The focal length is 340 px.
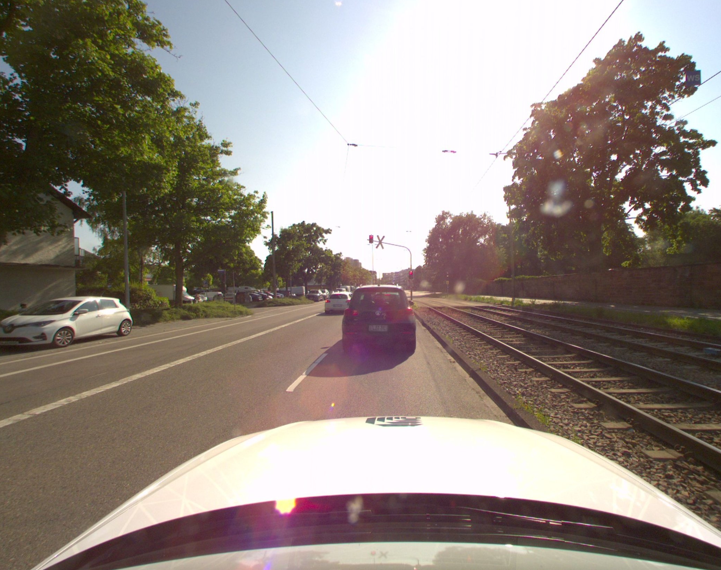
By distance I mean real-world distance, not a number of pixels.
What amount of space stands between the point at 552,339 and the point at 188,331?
14.1 meters

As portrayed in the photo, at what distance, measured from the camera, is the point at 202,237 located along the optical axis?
23.8 metres

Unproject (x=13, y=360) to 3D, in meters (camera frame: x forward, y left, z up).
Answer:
(9.69, 9.08, -1.97)

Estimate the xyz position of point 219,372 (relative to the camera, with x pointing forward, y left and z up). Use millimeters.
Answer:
(6691, 2655, -1646)

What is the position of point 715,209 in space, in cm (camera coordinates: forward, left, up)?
(5603, -6436, 1352)

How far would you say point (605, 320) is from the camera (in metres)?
12.1

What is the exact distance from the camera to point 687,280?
1467cm

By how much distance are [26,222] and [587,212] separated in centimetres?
2701

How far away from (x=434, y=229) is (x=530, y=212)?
51722 millimetres

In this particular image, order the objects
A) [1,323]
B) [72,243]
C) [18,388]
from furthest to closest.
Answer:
[72,243], [1,323], [18,388]

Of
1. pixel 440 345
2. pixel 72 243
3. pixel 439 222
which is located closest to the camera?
pixel 440 345

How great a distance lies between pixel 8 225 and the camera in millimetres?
12243

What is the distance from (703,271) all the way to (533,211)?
10.00m

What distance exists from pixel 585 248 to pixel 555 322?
49.2ft

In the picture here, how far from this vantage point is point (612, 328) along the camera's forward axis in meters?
10.5

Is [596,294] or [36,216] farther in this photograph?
[596,294]

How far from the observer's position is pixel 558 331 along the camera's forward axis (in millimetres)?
10770

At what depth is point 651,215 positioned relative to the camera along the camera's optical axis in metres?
19.9

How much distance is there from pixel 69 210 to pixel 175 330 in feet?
44.1

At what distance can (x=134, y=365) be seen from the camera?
7594 mm

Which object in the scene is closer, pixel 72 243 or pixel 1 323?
pixel 1 323

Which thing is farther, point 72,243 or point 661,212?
point 72,243

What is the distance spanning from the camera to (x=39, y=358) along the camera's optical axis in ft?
32.1
